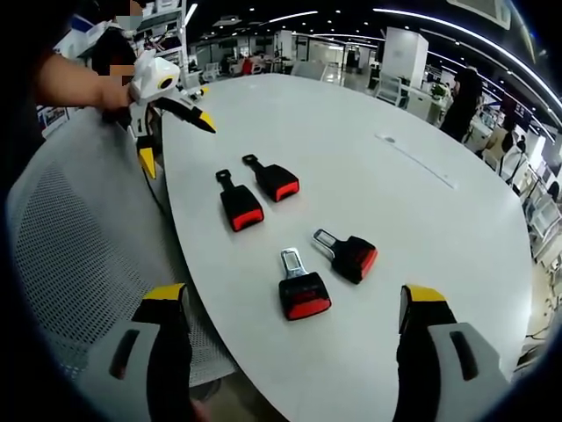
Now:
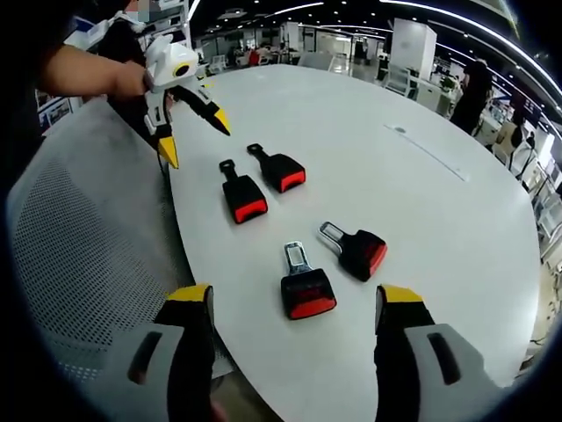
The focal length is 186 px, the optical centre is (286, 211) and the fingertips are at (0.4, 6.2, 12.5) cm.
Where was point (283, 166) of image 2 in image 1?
[277, 177]
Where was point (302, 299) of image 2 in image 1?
[299, 301]
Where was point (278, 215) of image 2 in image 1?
[274, 223]
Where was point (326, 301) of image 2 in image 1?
[321, 302]
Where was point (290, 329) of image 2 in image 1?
[288, 329]
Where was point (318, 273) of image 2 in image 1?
[313, 277]
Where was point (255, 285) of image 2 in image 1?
[253, 289]
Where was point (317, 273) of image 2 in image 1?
[312, 277]
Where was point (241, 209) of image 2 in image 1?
[238, 218]
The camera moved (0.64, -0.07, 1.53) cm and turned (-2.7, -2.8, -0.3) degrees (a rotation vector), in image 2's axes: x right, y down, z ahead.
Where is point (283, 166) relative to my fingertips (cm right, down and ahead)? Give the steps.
In image 1: (277, 177)
Lens distortion: small
With the camera's turn undone = (277, 177) rotated by (2.7, 2.8, 0.3) degrees = (286, 168)
Disparity in x = 286 - 283 = 3 px, too small to triangulate
Estimated depth ≈ 29.7 cm
Right of the camera = (x - centre x) * depth / focal length = (283 - 286) * 29.7 / 186 = -0.5 cm
Down from the camera = (y - centre y) * depth / focal length = (166 - 211) * 29.7 / 186 = -7.2 cm
Offset = (right, down, depth) - fingertips = (-0.5, -7.2, 29.7) - (0.4, 6.2, 12.5) = (-0.9, -13.4, 17.2) cm
If I closed now, would that point be between the fingertips? no
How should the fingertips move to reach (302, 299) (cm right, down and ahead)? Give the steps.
In image 1: (299, 301)
Lens distortion: small
With the camera's turn undone = (299, 301) rotated by (2.7, 2.8, 0.3) degrees = (307, 291)
Disparity in y = 291 - 299 = -8 px, too small to triangulate
Estimated depth ≈ 17.1 cm
Right of the camera ≈ 1.7 cm
Down from the camera ≈ 8.8 cm
Offset = (right, down, depth) - fingertips = (1.7, 8.8, 17.1) - (0.4, 6.2, 12.5) = (1.3, 2.6, 4.6) cm
If I closed now, would that point be between the fingertips? no
